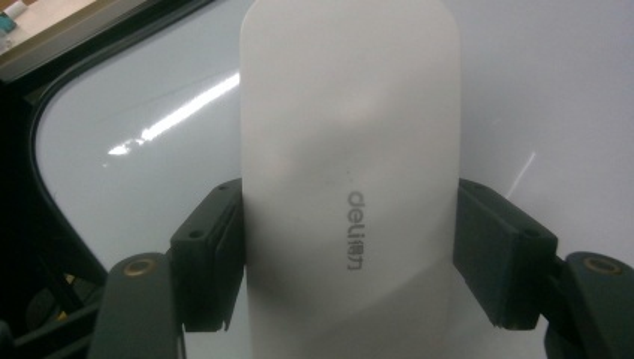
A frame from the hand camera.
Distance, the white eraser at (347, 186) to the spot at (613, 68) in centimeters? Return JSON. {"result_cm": 12.1}
